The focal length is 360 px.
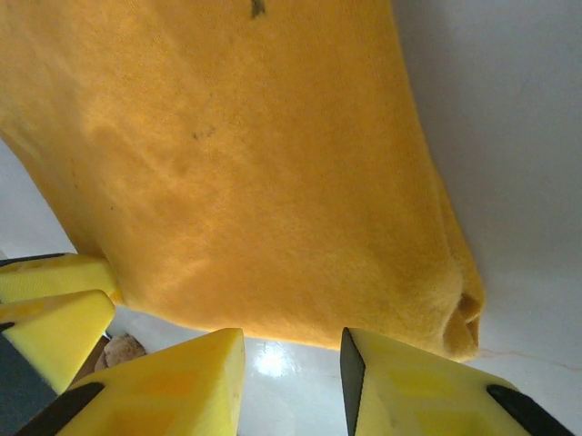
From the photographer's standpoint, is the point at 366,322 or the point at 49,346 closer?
the point at 366,322

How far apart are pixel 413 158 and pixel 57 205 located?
19.4 centimetres

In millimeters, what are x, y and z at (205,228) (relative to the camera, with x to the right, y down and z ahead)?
(-30, 4, 129)

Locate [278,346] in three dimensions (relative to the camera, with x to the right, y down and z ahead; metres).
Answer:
(-0.005, 0.066, 0.184)

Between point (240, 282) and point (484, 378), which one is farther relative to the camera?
point (240, 282)

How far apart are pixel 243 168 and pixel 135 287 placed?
108 mm

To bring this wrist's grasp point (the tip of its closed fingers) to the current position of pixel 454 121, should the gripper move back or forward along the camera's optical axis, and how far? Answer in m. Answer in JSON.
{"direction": "back", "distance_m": 0.019}

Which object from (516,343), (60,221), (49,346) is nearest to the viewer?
(516,343)

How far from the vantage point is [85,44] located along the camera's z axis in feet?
0.377

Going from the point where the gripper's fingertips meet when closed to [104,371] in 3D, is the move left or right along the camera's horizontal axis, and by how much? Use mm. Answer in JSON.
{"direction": "left", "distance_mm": 37}

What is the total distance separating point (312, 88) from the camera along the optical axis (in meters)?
0.085

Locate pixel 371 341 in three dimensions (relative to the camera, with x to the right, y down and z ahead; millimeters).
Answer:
(19, 28, 81)

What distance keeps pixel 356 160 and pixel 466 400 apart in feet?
0.181

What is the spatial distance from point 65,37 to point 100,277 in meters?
0.127

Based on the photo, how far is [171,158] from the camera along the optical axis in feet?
0.396

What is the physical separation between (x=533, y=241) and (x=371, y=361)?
4.6cm

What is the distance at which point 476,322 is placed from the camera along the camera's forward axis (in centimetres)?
10.0

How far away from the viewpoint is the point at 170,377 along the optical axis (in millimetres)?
71

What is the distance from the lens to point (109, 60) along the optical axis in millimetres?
112

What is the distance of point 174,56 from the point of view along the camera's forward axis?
99mm

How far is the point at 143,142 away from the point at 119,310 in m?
0.273

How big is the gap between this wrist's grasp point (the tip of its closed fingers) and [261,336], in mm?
53

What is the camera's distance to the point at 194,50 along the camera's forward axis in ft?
0.310

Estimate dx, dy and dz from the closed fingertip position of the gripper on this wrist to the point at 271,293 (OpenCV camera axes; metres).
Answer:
(-0.008, -0.006, 0.034)

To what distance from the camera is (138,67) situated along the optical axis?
0.354 ft

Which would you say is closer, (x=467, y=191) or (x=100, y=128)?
(x=467, y=191)

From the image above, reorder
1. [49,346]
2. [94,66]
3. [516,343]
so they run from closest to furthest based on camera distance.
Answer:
[516,343] < [94,66] < [49,346]
